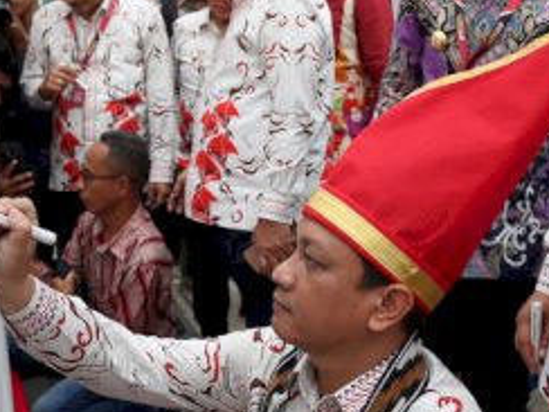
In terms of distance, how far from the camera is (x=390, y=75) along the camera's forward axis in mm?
2607

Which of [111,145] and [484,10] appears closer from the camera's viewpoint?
[484,10]

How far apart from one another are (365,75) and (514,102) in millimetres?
2585

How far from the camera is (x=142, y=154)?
3431 mm

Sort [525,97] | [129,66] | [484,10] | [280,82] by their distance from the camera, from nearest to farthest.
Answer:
[525,97]
[484,10]
[280,82]
[129,66]

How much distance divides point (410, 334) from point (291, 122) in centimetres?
157

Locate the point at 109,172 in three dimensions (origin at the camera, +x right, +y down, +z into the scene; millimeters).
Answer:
(-485, -98, 3299)

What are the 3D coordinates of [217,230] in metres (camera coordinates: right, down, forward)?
(-0.17, 0.07, 3.33)

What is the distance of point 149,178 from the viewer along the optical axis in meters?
3.77

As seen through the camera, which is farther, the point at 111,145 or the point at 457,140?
the point at 111,145

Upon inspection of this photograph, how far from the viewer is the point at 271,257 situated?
2.99 metres

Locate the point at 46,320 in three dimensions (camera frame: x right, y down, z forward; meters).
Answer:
(-0.28, 0.14, 1.39)

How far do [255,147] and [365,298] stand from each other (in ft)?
5.69

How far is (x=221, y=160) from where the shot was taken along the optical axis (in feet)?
10.4

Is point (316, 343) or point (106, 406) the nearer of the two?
point (316, 343)

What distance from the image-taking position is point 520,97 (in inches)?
52.0

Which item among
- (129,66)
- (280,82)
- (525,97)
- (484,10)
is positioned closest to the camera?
(525,97)

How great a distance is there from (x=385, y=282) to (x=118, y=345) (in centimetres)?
38

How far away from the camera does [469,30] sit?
2409 millimetres

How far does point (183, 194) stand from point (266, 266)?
83cm

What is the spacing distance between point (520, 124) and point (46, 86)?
2711mm

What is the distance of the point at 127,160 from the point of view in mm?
3309

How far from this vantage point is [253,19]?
304 centimetres
